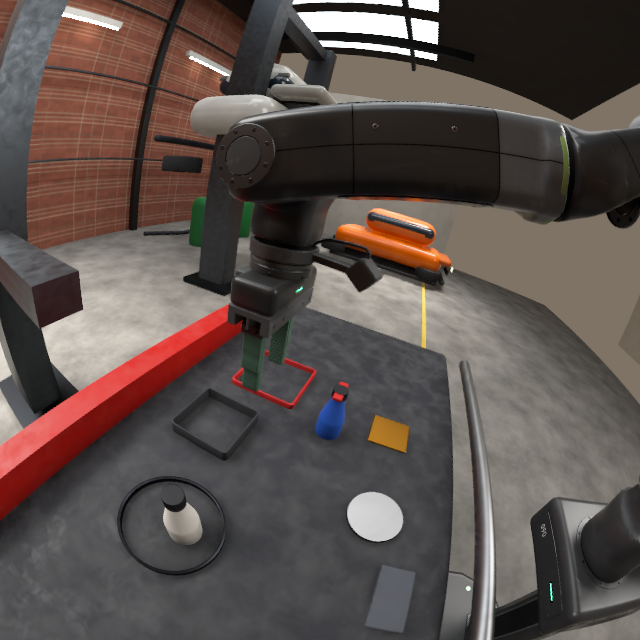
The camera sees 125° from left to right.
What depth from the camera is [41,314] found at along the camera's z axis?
0.434m

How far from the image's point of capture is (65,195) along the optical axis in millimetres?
3254

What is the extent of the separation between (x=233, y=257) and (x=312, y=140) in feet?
10.587

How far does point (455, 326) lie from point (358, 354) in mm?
3327

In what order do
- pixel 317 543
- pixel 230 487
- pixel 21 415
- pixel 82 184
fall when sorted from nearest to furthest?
1. pixel 317 543
2. pixel 230 487
3. pixel 21 415
4. pixel 82 184

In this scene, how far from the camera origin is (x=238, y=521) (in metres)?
0.363

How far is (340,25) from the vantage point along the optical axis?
4452 mm

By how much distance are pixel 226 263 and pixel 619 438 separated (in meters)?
5.011

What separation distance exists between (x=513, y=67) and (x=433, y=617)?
333.95 inches

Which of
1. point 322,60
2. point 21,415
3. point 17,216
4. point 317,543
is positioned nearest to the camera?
point 317,543

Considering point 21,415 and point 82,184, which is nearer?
point 21,415

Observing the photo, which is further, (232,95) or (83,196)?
(83,196)

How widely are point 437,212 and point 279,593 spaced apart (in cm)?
802.2

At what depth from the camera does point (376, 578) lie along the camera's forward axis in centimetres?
31.0

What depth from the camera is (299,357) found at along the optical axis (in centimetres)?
81.6

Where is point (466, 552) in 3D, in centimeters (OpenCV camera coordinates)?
(72.1, 114.5, 99.5)

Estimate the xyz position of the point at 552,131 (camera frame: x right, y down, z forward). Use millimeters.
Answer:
(131, -106, 103)

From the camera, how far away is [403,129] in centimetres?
13.5

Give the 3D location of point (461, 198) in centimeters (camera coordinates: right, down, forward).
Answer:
(8.1, -6.9, 14.4)

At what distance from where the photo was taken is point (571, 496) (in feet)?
4.177

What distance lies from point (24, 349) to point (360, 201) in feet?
25.674

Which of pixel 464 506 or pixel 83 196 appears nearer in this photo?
pixel 464 506

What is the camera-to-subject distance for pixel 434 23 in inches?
136.95
